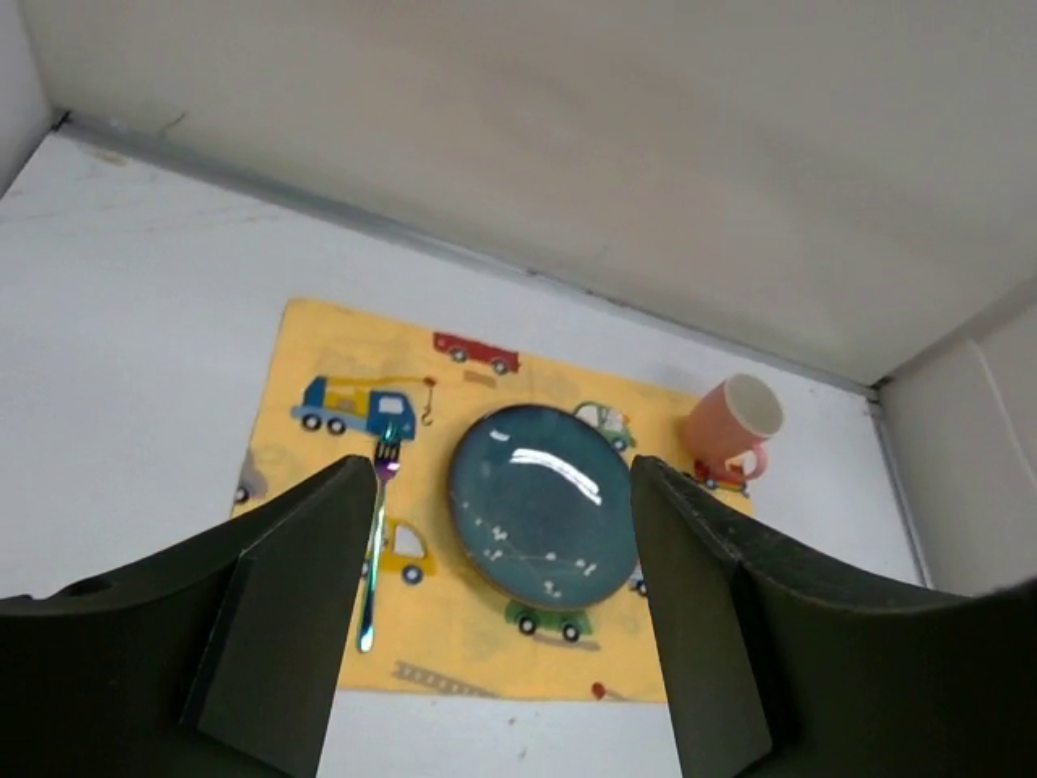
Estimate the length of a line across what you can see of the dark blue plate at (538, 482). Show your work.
Physical size ≈ 20.8 cm
Edge pixels: (531, 406), (550, 609)
Apparent size = √((550 − 531)² + (609 − 406)²) = 204 px
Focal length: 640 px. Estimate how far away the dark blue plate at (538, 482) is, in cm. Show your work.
Depth = focal length × physical size ÷ apparent size = 640 × 20.8 ÷ 204 = 65.3 cm
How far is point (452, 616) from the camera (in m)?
0.55
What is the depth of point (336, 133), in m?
0.65
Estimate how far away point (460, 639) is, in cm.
54.5
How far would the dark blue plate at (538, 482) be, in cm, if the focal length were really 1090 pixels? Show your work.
Depth = focal length × physical size ÷ apparent size = 1090 × 20.8 ÷ 204 = 111.1 cm
